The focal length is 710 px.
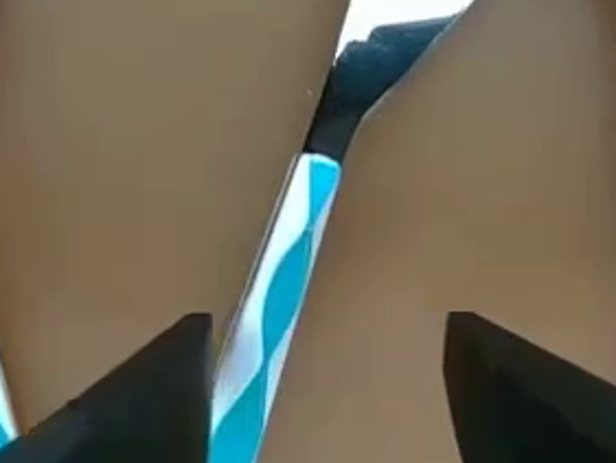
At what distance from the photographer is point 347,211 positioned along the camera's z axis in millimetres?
127

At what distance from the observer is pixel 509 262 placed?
132 millimetres

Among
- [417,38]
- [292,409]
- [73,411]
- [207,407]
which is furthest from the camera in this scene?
[292,409]

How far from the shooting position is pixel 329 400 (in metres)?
0.141

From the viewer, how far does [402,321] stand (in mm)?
136

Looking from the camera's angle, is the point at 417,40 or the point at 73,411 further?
the point at 417,40

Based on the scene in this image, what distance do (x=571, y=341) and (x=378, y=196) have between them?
0.157ft

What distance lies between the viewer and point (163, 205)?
124 millimetres

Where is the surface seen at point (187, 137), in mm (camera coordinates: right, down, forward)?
(-21, -16, 120)

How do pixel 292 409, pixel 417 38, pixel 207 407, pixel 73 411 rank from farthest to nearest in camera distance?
pixel 292 409
pixel 417 38
pixel 207 407
pixel 73 411

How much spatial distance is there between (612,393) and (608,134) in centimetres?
5.8

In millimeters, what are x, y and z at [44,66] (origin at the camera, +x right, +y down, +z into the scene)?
(-43, -27, 116)

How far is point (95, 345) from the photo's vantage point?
134 millimetres

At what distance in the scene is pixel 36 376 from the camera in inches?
5.39

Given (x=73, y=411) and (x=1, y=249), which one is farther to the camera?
(x=1, y=249)

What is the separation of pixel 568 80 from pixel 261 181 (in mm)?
54

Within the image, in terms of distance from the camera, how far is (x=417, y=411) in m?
0.143

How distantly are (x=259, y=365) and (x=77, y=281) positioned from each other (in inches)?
1.44

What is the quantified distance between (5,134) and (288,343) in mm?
63

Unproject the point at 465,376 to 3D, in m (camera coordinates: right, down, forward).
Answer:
(0.022, 0.020, 0.101)

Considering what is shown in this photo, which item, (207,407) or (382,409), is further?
(382,409)

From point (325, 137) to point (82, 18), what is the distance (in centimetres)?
4.4

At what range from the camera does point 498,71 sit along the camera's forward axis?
0.120 m
